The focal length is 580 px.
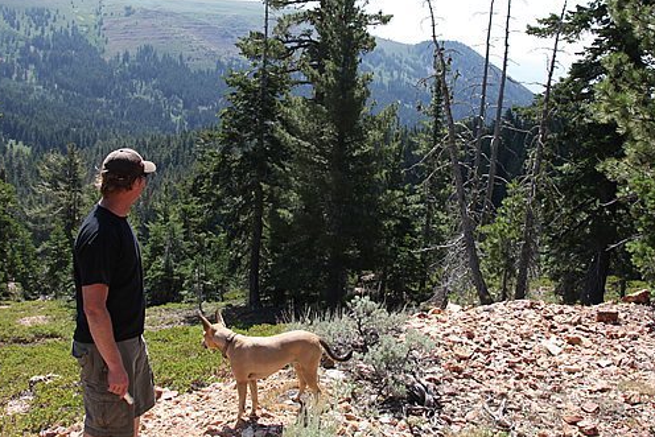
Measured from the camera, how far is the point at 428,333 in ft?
30.7

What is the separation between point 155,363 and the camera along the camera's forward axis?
11.1 meters

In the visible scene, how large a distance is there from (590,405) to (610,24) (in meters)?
10.8

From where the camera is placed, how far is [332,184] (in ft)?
58.0

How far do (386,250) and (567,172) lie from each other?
229 inches

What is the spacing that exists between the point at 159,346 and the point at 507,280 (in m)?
11.5

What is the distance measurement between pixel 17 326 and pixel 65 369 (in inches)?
484

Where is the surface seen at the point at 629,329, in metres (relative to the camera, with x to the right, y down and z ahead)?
(4.89, 1.76, 9.92)

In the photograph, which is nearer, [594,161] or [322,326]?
[322,326]

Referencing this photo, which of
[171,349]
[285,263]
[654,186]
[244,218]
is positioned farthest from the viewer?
[244,218]

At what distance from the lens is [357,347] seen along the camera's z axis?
8214 millimetres

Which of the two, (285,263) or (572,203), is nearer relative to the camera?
(572,203)

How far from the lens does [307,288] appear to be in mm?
18848

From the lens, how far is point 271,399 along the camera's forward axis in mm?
7214

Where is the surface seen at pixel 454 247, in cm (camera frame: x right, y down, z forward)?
(340, 73, 1595)

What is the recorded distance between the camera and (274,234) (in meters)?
20.0

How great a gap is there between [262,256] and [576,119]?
1336 centimetres

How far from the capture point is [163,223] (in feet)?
165

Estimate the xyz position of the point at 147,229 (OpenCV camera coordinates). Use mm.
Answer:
(-17071, 886, 54392)

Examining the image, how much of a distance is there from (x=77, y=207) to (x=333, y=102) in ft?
76.2

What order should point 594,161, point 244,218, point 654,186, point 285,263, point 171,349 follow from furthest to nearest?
point 244,218
point 285,263
point 594,161
point 171,349
point 654,186

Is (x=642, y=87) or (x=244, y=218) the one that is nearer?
(x=642, y=87)

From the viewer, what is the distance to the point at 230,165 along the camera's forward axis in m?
21.0
